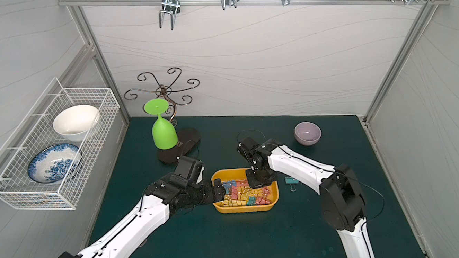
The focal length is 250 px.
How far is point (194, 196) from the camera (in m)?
0.686
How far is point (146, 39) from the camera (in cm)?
95.2
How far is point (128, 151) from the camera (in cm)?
111.9
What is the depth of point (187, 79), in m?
0.902
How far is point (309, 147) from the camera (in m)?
1.124
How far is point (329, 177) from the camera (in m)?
0.572
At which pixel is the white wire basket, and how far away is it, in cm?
(54, 153), 66.3 cm
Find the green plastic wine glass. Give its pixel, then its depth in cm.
(165, 136), 87.0 cm
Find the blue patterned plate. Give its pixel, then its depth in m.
(51, 163), 0.659 m
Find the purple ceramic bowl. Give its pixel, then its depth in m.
(307, 133), 1.147 m
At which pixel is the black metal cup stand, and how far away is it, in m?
(187, 138), 1.139 m
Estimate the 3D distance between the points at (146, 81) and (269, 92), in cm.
54.9
